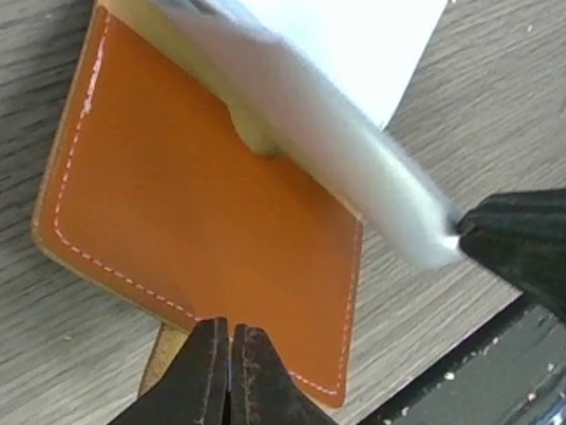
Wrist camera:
| 3D distance between the spot at <400, 79> and the spot at <441, 39> | 4 centimeters |
| 3D distance between the spot at <172, 385> and the spot at <490, 319> | 23 centimeters |
| 3D distance between the spot at <519, 209> and the spot at <402, 72> | 7 centimeters |
| the spot at <490, 319> z distance from camera | 31 centimeters |
| the spot at <402, 72> z-depth | 23 centimeters |
